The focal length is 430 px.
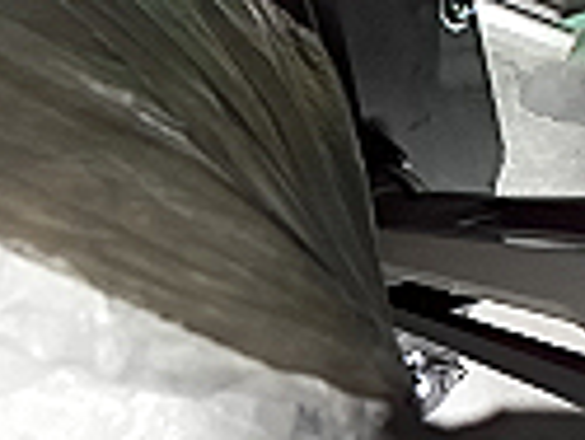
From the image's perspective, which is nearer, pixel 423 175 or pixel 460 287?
pixel 460 287

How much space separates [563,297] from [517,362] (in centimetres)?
4.5

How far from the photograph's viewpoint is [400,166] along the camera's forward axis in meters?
0.520

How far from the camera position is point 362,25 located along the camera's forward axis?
50.8cm

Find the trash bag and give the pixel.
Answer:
[138,189]

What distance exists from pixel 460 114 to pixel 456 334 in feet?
1.333

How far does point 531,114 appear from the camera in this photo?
1.050m

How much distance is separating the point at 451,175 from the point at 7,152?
54.0 cm

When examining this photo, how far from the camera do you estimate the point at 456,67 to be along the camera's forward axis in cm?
57.4

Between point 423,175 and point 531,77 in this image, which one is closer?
point 423,175

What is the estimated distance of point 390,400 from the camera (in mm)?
123

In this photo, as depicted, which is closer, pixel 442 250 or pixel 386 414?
pixel 386 414

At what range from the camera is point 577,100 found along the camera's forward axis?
3.718 feet

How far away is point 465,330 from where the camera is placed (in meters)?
0.247

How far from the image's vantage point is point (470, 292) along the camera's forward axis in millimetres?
236

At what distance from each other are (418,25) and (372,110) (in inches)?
5.47

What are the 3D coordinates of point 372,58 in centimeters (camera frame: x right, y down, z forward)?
(9.3, -19.2, 51.1)

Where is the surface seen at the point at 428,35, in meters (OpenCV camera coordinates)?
(0.171, -0.235, 0.554)
